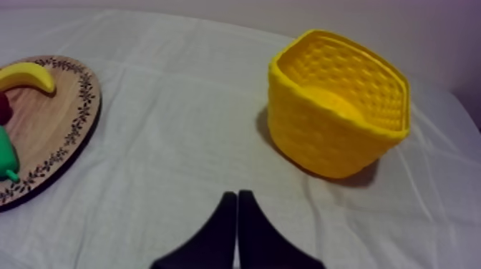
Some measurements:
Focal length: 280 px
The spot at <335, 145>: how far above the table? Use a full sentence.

Measured up from the table, the spot at <335, 145> is at 2.4 inches.

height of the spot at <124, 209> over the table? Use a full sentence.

Measured up from the table, the spot at <124, 209> is at 0.0 inches.

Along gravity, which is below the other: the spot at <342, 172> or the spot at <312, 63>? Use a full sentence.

The one that's lower is the spot at <342, 172>.

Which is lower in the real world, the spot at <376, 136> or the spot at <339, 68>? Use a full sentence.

The one that's lower is the spot at <339, 68>.

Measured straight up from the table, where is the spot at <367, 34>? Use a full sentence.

The spot at <367, 34> is 2.3 inches above the table.

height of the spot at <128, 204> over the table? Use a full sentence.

Measured up from the table, the spot at <128, 204> is at 0.0 inches.

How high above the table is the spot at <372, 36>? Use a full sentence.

Relative to the table, the height of the spot at <372, 36> is 2.3 inches.

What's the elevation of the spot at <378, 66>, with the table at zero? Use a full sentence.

Relative to the table, the height of the spot at <378, 66> is 3.4 inches.

